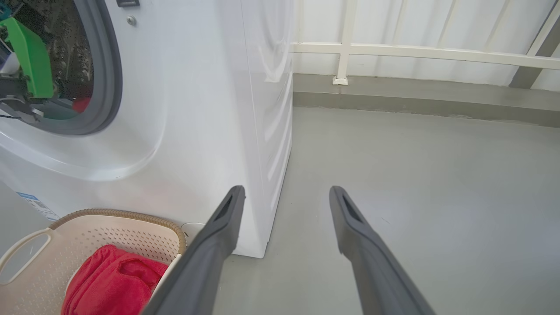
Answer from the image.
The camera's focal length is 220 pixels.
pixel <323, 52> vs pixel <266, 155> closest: pixel <266, 155>
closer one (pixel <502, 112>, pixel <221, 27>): pixel <221, 27>
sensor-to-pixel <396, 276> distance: 2.4 inches
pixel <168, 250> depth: 16.7 inches
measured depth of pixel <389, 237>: 20.3 inches
